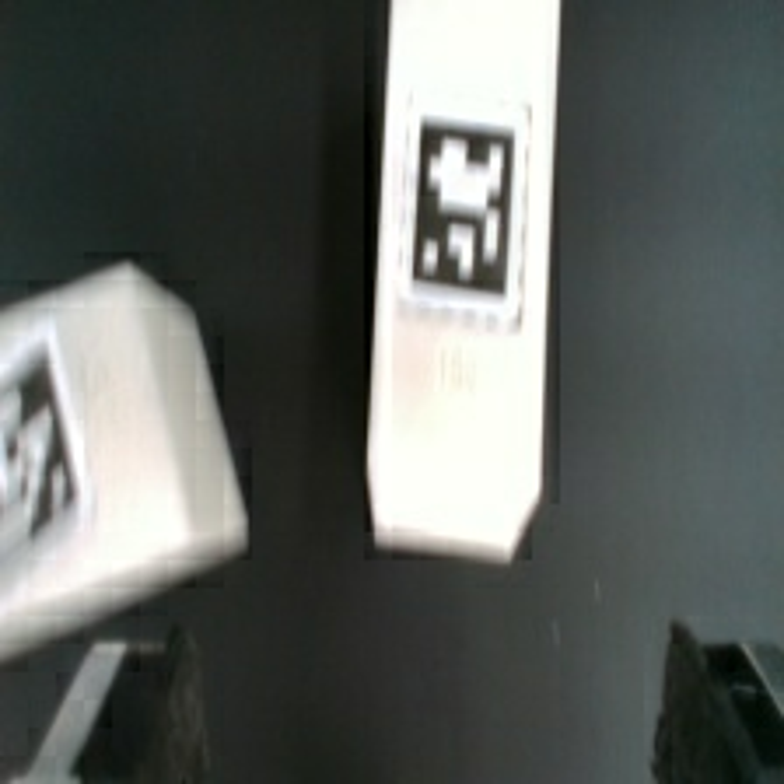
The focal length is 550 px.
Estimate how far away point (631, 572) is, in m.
0.146
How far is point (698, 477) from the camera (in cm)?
14.7
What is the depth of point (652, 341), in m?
0.149
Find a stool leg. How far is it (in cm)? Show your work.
Position in the image: (467, 299)
Edge pixels: (375, 278), (546, 282)
Span in the image = √((546 - 375)² + (282 - 278)²) = 171 px
Real span ≈ 3.6 cm
Distance from the camera = focal length · real span / span in the image = 550 · 3.6 / 171 = 11.6 cm
